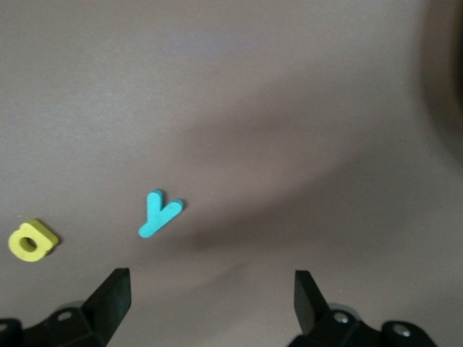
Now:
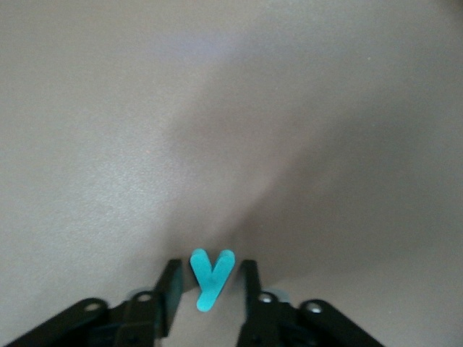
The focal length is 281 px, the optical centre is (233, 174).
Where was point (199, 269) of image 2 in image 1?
[151, 205]
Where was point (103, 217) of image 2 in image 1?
[92, 134]
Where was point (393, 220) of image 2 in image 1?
[308, 227]
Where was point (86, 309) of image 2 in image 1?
on the gripper
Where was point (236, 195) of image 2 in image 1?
[203, 162]
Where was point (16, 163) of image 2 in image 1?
[34, 59]
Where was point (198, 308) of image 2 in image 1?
[139, 233]
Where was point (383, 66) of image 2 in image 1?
[351, 113]
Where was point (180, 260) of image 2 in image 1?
[140, 192]
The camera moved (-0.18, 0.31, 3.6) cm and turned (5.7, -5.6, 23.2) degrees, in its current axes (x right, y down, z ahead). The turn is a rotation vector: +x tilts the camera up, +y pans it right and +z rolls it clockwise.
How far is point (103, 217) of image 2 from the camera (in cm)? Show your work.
In image 1: (92, 134)
Lens distortion: small
With the camera's turn undone = (92, 134) rotated by (-5.7, 5.6, -23.2) degrees = (126, 213)
Disparity in x = 126 - 103 = 23 px
Pixels from centre = 126 - 233 = -107 px
Depth = (focal length × move right - pixels from centre × move ahead) / disparity = (281 × (-0.18) - (-107) × 3.6) / 23 = (-50.58 - (-385.2)) / 23 = 334.62 / 23 = 14.5 cm
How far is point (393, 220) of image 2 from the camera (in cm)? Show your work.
In image 1: (308, 227)
Lens distortion: small
With the camera's turn undone = (308, 227) rotated by (-5.7, 5.6, -23.2) degrees = (361, 216)
Disparity in x = 361 - 393 = -32 px
Pixels from centre = 361 - 233 = 128 px
Depth = (focal length × move right - pixels from centre × move ahead) / disparity = (281 × (-0.18) - 128 × 3.6) / (-32) = (-50.58 - 460.8) / (-32) = -511.38 / (-32) = 16.0 cm
